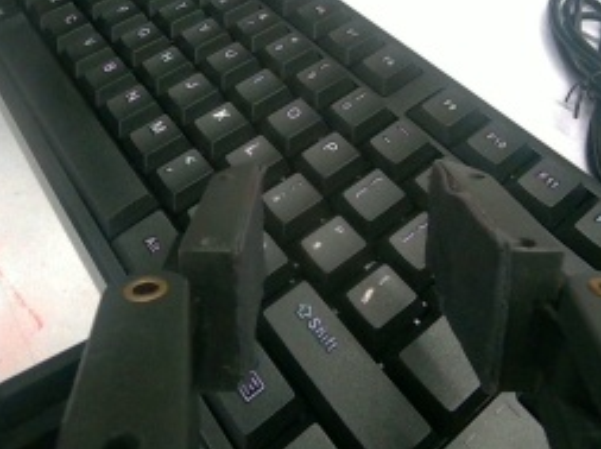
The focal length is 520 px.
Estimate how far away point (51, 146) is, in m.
0.17
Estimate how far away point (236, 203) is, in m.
0.08
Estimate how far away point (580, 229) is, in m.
0.14
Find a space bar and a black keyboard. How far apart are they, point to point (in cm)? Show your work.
Space bar: at (117, 198), depth ≈ 15.4 cm
Black keyboard: at (181, 62), depth ≈ 18.5 cm
Difference in the image plane ≈ 4.9 cm
Depth difference = 18.5 - 15.4 = 3.1 cm
Straight-line distance = sqrt(difference in the image plane^2 + depth difference^2) = sqrt(4.9^2 + 3.1^2) = 5.8 cm
